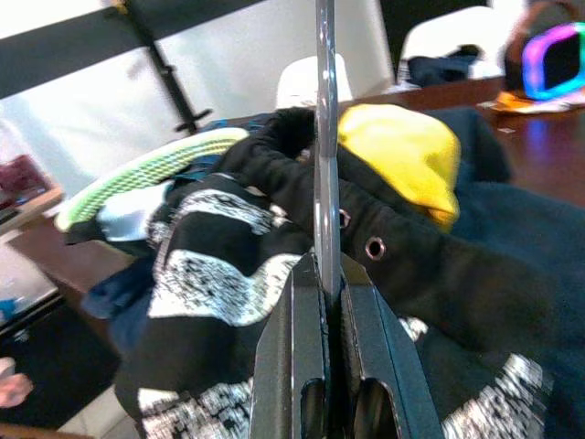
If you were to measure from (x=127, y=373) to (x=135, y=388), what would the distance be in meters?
0.012

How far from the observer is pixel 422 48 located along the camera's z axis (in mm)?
1138

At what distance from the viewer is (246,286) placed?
0.767 ft

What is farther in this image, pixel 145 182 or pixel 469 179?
pixel 145 182

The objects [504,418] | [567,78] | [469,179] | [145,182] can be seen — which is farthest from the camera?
[145,182]

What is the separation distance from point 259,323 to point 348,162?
0.413 feet

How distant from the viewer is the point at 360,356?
0.069m

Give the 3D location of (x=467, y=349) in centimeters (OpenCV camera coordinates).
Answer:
(8.2, 6.1, 17.2)

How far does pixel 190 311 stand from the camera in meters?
0.201

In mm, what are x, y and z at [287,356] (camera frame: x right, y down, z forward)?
(0, 26, 71)

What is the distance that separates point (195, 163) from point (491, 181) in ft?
1.064

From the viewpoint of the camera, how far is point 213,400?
182 millimetres

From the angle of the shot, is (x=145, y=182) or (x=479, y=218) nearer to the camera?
(x=479, y=218)

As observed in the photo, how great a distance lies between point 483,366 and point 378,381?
125 millimetres

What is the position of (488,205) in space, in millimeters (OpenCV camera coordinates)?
(166, -10, 311)

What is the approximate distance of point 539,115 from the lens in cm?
48.6

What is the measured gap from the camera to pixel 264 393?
66 millimetres

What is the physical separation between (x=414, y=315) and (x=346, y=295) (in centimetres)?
12.1

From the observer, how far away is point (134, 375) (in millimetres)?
197

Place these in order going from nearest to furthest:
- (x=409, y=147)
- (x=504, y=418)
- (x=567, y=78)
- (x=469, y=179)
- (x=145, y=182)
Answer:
(x=504, y=418) → (x=409, y=147) → (x=469, y=179) → (x=567, y=78) → (x=145, y=182)

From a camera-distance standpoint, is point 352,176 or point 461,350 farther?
point 352,176

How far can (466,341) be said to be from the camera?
0.571 feet

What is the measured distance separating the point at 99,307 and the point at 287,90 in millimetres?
903
